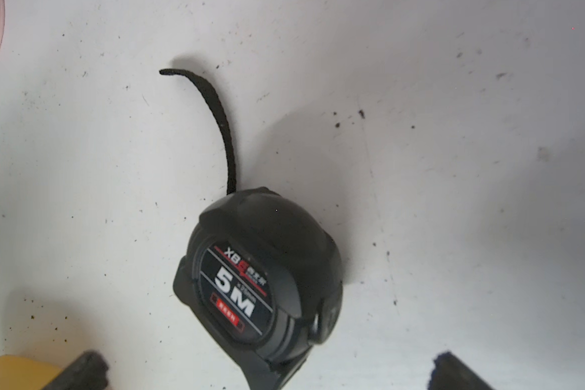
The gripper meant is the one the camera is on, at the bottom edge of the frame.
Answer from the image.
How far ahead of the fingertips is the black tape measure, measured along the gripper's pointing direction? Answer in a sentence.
Looking down the gripper's axis, the fingertips are behind the black tape measure by 0.037 m.
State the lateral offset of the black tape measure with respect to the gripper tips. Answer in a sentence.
The arm's lateral step to align the jaws with the black tape measure is 0.001 m left.
